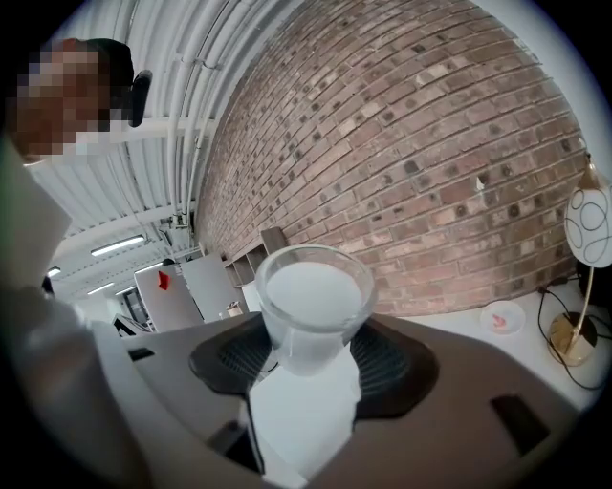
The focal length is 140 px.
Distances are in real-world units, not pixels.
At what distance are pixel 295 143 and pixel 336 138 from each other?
0.21m

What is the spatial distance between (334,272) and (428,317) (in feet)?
1.98

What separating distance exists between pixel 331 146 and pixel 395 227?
38.2cm

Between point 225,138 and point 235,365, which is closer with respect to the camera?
point 235,365

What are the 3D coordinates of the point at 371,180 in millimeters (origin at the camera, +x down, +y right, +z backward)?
(-209, 213, -441)

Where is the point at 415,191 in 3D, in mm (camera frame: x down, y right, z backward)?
(-157, 326, -365)

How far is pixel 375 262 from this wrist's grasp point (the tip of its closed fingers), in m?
0.49

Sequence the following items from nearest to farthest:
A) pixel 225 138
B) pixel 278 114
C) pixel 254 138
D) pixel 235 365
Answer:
1. pixel 235 365
2. pixel 278 114
3. pixel 254 138
4. pixel 225 138

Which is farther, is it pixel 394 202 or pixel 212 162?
pixel 212 162

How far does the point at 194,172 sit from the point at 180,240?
2.66 metres

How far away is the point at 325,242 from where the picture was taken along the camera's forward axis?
2.107 ft

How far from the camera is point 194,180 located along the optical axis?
1709mm

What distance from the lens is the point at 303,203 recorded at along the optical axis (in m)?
0.66

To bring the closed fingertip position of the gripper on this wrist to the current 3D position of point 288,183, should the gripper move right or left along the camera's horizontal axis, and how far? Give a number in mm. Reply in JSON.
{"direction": "left", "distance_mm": 91}

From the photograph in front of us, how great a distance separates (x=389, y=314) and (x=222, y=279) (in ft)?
5.64

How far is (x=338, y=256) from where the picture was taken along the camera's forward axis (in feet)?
0.27

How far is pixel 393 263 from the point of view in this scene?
0.47 meters

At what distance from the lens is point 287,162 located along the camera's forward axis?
646 millimetres

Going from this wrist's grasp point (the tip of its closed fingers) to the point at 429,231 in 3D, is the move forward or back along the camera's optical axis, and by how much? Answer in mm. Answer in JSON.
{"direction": "forward", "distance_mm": 261}

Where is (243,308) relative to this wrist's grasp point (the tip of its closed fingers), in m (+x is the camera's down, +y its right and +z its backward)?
(0.493, -0.527, -0.963)

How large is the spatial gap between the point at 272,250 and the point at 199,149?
4.699ft

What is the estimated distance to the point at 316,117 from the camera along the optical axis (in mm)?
480

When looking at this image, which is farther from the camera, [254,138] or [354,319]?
[254,138]

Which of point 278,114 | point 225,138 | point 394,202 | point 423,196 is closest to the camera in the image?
point 423,196

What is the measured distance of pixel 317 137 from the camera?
508mm

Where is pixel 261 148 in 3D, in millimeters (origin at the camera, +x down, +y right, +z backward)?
(-553, -272, -733)

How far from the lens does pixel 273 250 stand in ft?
2.46
